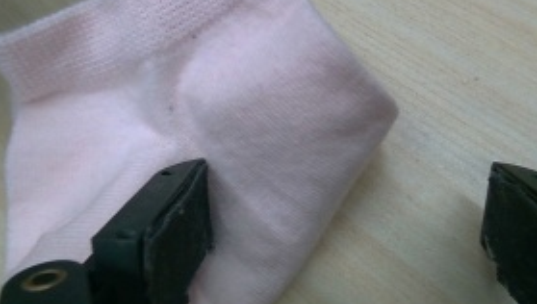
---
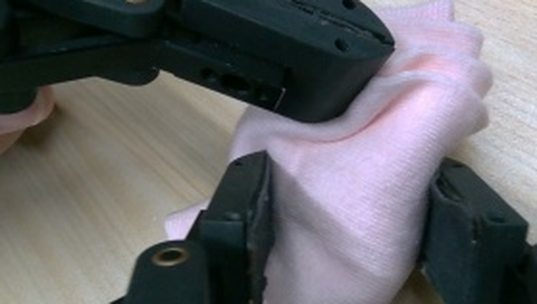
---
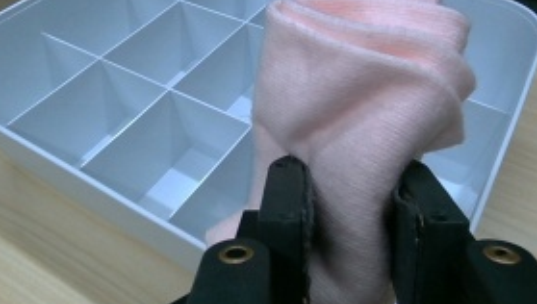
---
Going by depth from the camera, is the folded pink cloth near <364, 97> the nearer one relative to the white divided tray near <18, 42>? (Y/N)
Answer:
Y.
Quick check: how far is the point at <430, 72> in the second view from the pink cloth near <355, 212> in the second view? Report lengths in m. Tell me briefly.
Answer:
Looks like 0.031 m.
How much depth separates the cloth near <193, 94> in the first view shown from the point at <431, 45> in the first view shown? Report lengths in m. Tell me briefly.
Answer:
Around 0.020 m deeper.
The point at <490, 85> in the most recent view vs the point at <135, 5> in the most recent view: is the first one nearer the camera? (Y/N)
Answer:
Y.
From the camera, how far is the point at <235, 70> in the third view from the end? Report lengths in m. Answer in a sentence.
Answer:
It's 0.099 m away.
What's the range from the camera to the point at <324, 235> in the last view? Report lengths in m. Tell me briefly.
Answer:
0.089 m from the camera.
